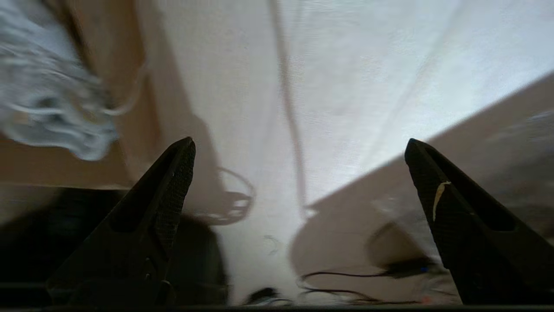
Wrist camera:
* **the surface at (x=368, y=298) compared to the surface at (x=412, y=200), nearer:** the surface at (x=412, y=200)
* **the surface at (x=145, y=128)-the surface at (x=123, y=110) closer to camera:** the surface at (x=123, y=110)
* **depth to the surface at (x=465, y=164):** 56.2 cm
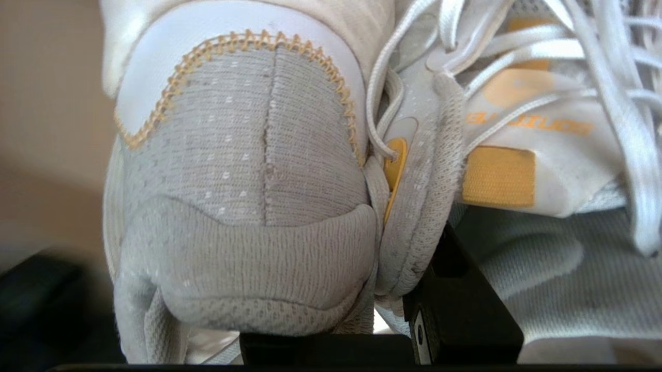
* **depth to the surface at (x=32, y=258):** 47.2 cm
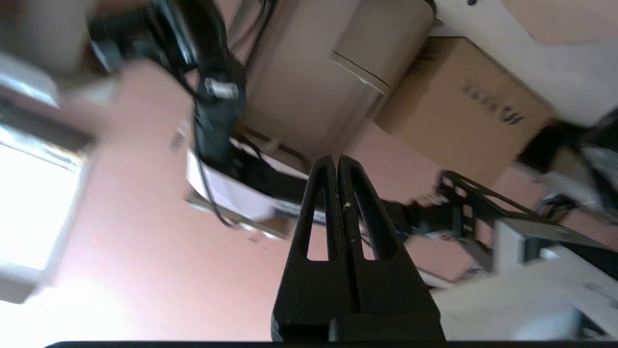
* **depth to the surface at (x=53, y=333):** 175.8 cm
